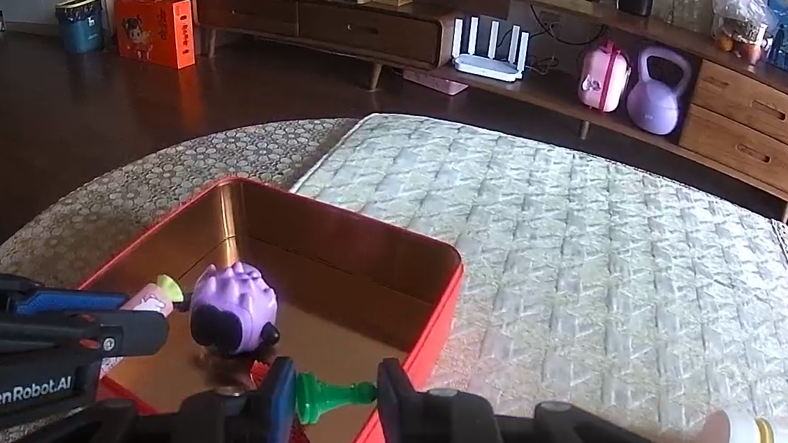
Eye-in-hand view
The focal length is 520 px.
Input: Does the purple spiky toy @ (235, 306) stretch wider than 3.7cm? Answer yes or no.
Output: yes
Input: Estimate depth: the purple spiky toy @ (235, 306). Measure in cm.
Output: It's roughly 28.7cm from the lens.
